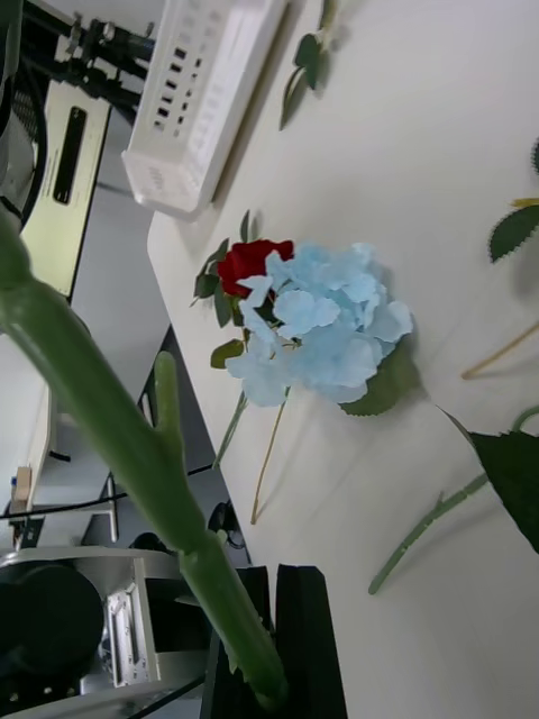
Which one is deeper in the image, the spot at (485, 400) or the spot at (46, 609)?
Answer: The spot at (46, 609).
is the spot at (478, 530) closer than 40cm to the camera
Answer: Yes.
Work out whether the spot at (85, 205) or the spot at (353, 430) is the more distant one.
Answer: The spot at (85, 205).
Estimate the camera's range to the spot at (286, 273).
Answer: 37.5cm.
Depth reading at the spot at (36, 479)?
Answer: 287.4cm.
